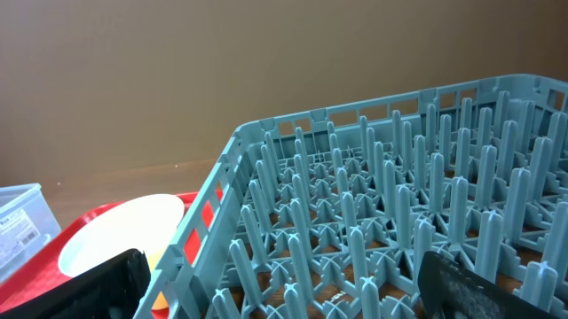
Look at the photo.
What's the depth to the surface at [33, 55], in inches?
24.9 inches.
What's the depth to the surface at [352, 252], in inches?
10.4 inches.
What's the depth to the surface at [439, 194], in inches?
13.4 inches.
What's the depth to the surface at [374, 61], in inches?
22.1 inches.
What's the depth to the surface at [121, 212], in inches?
19.6 inches.
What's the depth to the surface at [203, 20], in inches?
22.2 inches.
